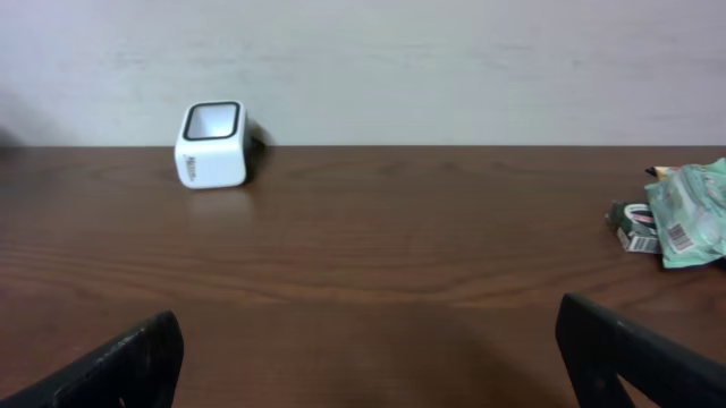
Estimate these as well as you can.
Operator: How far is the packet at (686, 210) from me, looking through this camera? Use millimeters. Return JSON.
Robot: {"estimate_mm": 336}
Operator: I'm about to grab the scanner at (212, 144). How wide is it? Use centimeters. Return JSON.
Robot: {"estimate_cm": 9.0}
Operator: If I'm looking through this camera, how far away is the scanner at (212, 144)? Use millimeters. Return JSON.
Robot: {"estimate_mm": 468}
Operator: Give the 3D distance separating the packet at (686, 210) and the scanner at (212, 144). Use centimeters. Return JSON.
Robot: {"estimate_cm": 51.3}
